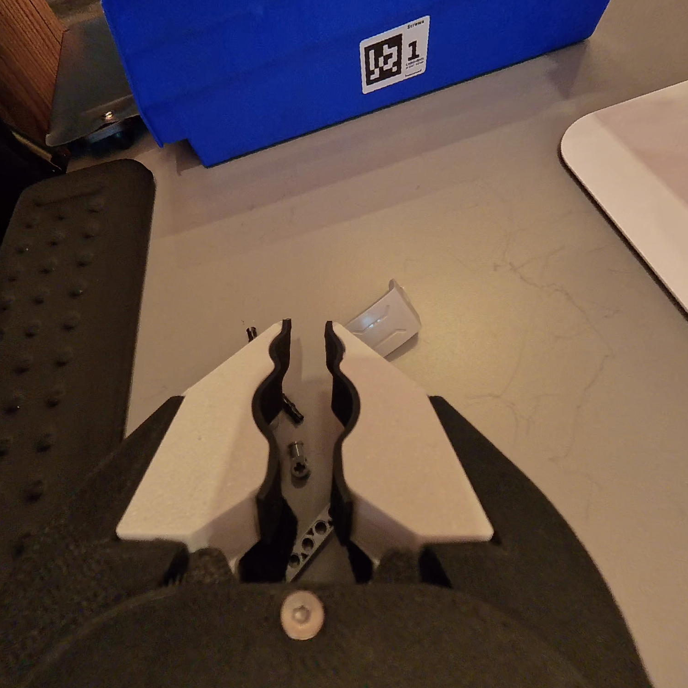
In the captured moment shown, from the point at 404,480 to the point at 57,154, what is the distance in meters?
0.440

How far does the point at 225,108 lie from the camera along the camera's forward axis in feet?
0.728

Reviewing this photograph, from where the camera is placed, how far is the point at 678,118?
22.2 cm

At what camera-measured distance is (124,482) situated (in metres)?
0.066

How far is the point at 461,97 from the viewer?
0.257 m

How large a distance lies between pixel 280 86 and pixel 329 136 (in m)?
0.046

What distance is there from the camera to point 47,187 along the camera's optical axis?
0.791 ft

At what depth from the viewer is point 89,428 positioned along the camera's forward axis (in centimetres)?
16.4

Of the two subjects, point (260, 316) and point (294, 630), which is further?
point (260, 316)

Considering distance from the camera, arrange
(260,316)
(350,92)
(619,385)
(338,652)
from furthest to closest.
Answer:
(350,92) → (260,316) → (619,385) → (338,652)

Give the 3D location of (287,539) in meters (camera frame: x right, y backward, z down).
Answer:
(-0.025, -0.150, 0.083)

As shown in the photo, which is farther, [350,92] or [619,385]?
[350,92]

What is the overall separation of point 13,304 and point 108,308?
2.40 inches

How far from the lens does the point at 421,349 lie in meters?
0.183

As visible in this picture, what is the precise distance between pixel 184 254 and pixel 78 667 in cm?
22.2

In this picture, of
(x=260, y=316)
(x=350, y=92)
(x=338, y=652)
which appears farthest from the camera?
(x=350, y=92)

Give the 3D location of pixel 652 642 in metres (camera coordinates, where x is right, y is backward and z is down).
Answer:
(0.100, -0.129, 0.099)

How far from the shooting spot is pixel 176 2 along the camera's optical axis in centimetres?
17.0

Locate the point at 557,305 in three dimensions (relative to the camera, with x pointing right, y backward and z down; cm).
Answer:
(9.8, -18.6, -1.7)

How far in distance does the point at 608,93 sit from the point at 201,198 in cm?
25.5

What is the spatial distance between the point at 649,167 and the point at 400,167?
12.5 centimetres

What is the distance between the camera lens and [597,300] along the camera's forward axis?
18.5 centimetres

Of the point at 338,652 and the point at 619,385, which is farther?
the point at 619,385
